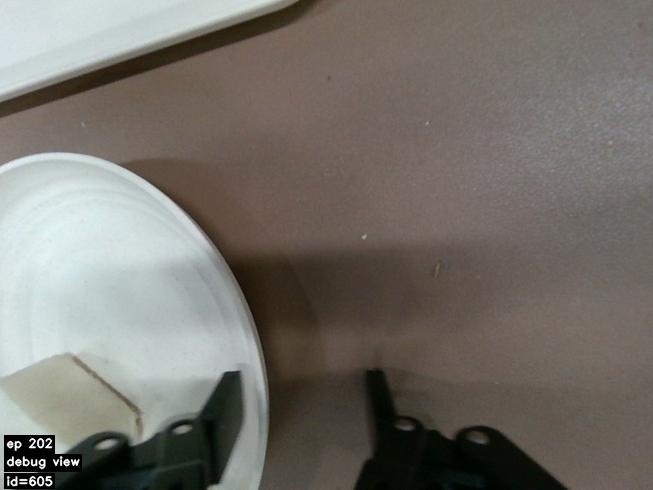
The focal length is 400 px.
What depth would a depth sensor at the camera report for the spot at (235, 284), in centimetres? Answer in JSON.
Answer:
{"result_cm": 16.6}
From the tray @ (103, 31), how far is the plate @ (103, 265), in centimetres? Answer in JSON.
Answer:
{"result_cm": 10.4}
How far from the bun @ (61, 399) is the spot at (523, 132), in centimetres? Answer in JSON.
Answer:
{"result_cm": 22.0}
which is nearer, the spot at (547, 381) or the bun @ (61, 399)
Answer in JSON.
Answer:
{"result": "spot at (547, 381)"}
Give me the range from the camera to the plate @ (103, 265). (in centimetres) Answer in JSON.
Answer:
{"result_cm": 18.7}
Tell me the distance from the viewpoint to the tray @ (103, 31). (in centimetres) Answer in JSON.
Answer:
{"result_cm": 16.7}
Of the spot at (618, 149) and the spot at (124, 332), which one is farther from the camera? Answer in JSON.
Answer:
{"result": "spot at (124, 332)"}
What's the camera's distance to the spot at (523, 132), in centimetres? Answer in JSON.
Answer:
{"result_cm": 13.1}
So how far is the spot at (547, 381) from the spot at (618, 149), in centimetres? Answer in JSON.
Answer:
{"result_cm": 8.0}
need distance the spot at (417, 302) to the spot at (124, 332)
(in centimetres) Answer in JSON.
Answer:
{"result_cm": 13.8}
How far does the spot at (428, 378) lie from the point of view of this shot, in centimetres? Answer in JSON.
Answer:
{"result_cm": 14.9}
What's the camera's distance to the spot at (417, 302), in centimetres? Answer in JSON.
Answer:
{"result_cm": 14.8}
